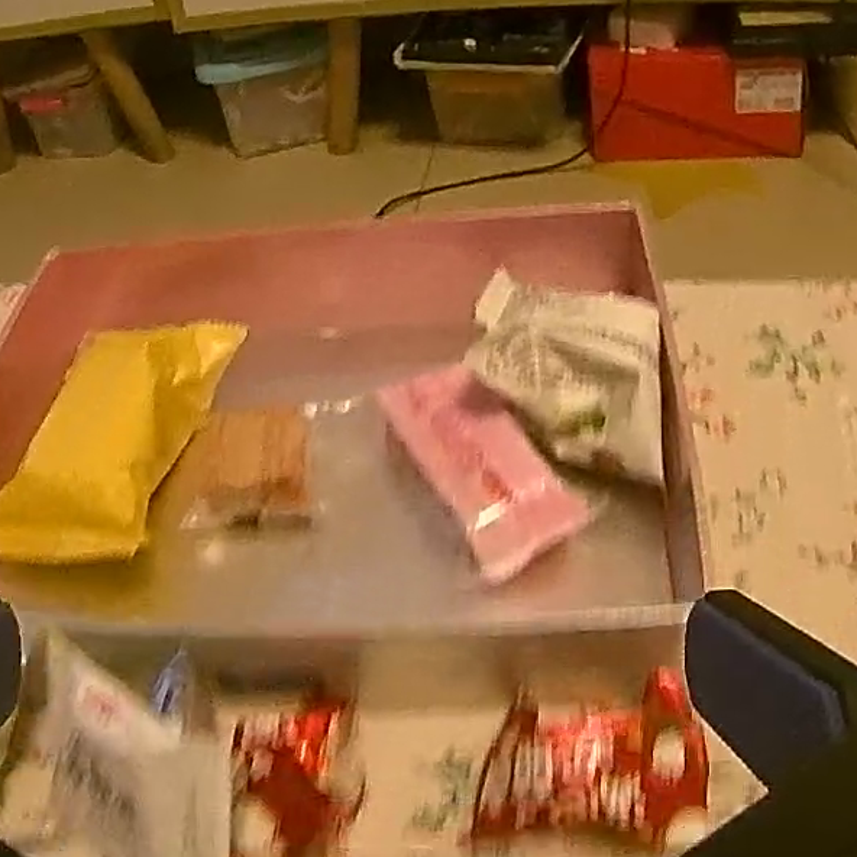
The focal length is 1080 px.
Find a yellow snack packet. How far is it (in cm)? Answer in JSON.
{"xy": [139, 391], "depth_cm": 37.9}
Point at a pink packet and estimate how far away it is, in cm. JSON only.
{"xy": [461, 437], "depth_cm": 35.1}
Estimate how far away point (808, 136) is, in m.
1.07
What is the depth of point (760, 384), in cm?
38.8
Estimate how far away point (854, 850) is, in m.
0.06
